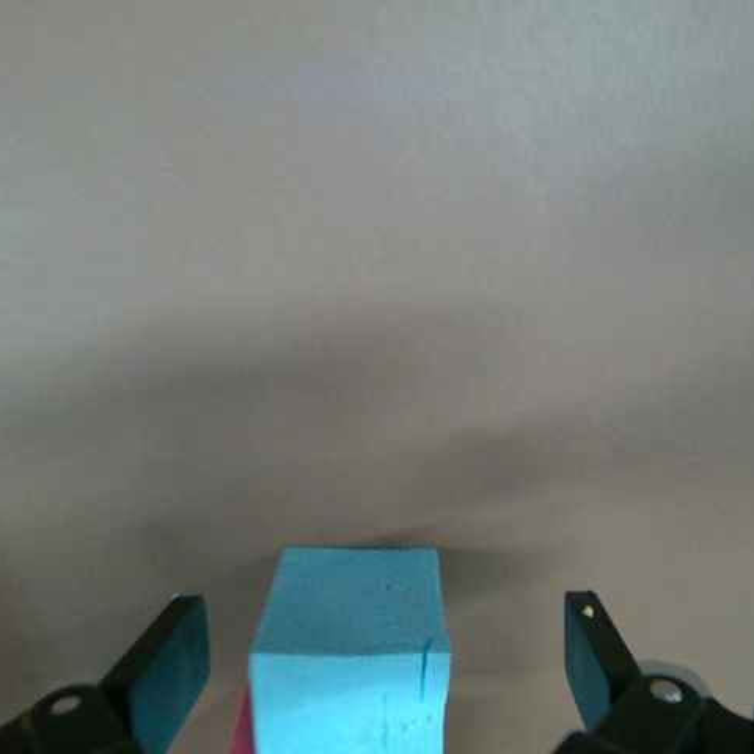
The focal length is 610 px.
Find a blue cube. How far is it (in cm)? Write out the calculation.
Location: (349, 647)
Edge pixels: (250, 651), (450, 651)
Apparent span = 450 - 250 = 200 px
True span ≈ 5.8 cm
Depth = focal length * true span / apparent span = 610 * 5.8 / 200 = 17.7 cm
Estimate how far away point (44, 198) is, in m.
0.194
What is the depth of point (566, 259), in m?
0.207
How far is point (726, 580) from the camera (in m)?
0.243
